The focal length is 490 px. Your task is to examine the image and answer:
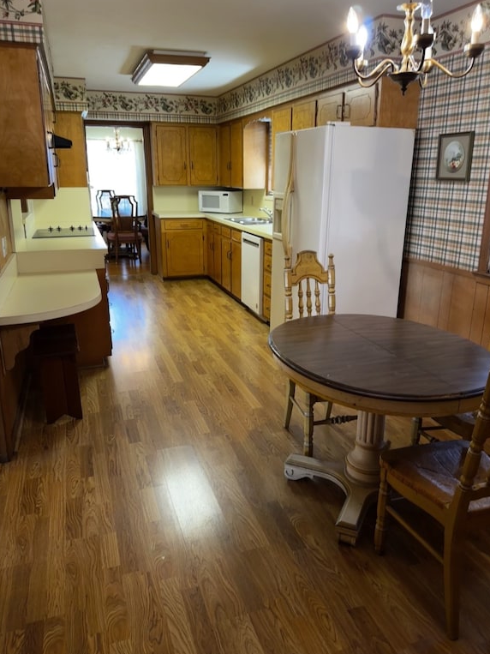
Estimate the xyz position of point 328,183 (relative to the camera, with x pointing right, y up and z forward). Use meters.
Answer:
(0.58, 1.00, 3.35)

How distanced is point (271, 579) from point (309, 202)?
8.32 ft

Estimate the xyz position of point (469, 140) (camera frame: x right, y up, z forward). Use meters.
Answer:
(1.43, 1.19, 3.06)

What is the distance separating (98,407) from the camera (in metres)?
3.23

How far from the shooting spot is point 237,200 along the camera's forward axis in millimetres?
7064

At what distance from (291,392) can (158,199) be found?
517 centimetres

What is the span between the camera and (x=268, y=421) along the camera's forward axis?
3063 millimetres

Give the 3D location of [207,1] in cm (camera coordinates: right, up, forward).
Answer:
(-23, 201, 298)

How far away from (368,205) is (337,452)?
5.85ft

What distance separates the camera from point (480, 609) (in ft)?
5.60

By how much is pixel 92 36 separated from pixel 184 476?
11.3 feet

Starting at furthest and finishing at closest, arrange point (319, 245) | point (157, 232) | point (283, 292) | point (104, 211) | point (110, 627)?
point (104, 211) → point (157, 232) → point (283, 292) → point (319, 245) → point (110, 627)

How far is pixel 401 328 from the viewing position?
2402 mm

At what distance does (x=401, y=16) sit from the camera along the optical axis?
3255 mm

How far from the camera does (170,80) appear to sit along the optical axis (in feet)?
16.9

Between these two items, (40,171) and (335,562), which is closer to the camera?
(335,562)

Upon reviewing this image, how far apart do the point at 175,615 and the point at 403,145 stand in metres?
3.15

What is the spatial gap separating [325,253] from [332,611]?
2.36m

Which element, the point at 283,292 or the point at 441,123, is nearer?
the point at 441,123

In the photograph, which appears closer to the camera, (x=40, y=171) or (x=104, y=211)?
(x=40, y=171)

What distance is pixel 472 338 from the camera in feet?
10.4

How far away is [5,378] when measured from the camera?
2686 mm

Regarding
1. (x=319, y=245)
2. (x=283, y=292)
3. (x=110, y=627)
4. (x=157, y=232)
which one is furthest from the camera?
(x=157, y=232)
